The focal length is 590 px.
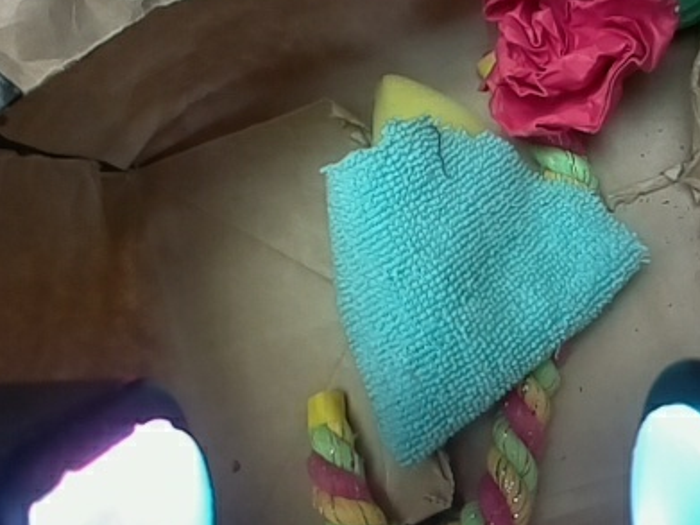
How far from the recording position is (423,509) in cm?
17.9

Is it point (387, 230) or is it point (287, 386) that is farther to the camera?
point (287, 386)

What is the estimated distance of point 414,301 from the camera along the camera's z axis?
0.15 metres

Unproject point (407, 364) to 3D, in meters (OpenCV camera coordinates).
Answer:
(0.015, 0.027, 0.157)

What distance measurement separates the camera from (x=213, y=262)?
22.5 centimetres

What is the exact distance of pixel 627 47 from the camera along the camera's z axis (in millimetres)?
146

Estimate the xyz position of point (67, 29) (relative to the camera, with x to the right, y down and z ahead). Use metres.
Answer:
(-0.057, -0.046, 0.116)

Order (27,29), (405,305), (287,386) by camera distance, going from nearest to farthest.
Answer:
(27,29) → (405,305) → (287,386)

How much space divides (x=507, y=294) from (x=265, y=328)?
0.09 metres

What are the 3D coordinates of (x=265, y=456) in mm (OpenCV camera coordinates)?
(-30, 69, 216)

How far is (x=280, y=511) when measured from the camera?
0.21 meters

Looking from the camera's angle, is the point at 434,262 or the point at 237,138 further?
the point at 237,138

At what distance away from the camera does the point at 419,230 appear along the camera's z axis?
0.507 feet

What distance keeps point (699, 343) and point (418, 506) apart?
103mm

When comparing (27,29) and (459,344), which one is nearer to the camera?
(27,29)

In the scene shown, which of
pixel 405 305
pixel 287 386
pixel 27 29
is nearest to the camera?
pixel 27 29

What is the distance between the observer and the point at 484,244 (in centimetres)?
16.3

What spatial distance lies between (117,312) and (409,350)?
119 millimetres

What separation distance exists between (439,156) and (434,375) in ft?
0.19

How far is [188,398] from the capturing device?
22.6 centimetres

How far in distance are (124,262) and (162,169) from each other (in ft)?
0.12

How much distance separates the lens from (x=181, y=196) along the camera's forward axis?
229mm

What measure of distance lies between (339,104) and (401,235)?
7.7 cm
